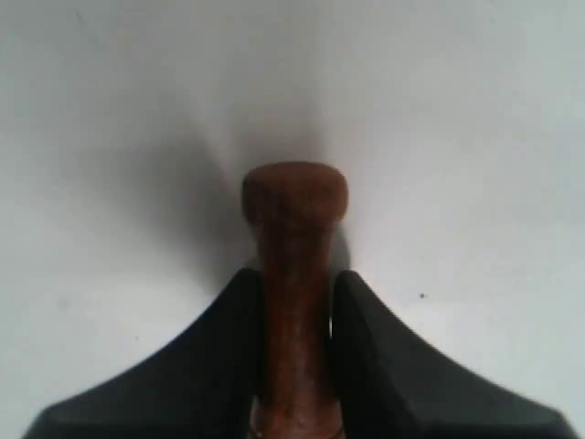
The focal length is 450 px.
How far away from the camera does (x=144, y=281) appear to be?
11.1 cm

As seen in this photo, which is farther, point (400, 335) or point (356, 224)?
point (356, 224)

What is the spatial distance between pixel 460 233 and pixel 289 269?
47 mm

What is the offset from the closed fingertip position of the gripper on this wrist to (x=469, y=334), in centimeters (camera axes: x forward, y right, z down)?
(0.5, 4.7, 0.3)

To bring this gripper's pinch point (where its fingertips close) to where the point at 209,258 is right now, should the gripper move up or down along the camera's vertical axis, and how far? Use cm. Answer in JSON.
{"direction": "up", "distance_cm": 2.0}

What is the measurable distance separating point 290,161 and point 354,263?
0.032m

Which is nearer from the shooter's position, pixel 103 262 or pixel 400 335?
pixel 400 335

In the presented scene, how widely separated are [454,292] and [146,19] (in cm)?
10.0

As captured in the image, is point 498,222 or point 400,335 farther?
point 498,222

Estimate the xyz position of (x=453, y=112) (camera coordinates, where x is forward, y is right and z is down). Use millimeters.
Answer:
(107, 38, -21)

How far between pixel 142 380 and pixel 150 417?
0.014 m

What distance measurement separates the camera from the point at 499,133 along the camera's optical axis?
10.9cm

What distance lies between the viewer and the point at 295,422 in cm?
10.6

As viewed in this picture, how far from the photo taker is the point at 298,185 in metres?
0.096

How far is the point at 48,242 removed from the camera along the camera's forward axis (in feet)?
0.349

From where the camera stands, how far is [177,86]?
0.099 meters

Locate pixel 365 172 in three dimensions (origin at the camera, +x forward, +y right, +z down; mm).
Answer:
(109, 18, -7)

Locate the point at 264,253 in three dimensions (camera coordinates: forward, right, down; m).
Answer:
(0.102, -0.006, 0.012)

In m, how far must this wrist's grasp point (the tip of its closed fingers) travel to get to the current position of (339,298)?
0.020

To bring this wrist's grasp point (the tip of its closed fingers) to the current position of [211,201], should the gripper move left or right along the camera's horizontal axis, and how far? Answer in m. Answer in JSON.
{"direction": "left", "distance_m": 0.021}

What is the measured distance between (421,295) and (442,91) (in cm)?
5.4

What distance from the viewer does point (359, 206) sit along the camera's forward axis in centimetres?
11.1

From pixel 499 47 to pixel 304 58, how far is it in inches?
1.76

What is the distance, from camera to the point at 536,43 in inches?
4.09

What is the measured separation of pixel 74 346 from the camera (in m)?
0.115
